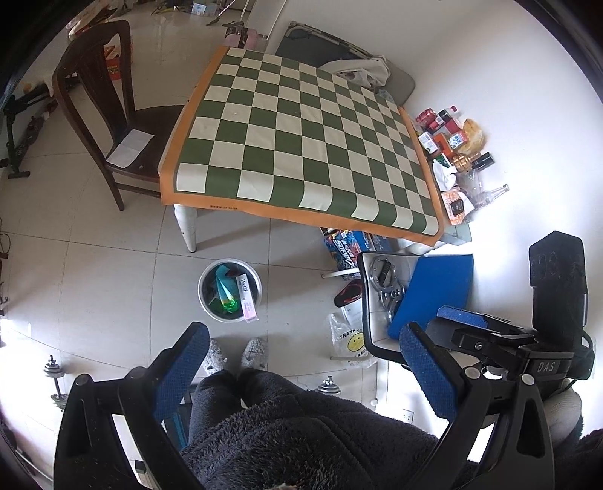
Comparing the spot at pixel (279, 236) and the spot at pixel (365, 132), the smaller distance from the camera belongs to the spot at pixel (365, 132).
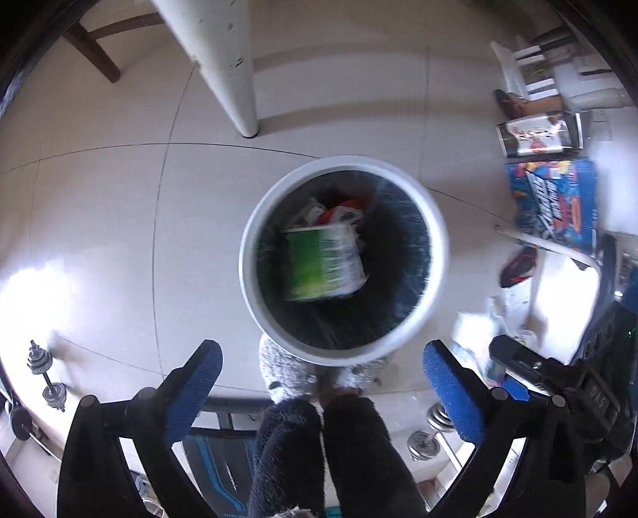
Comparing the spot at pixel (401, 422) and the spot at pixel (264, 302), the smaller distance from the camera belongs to the spot at pixel (264, 302).
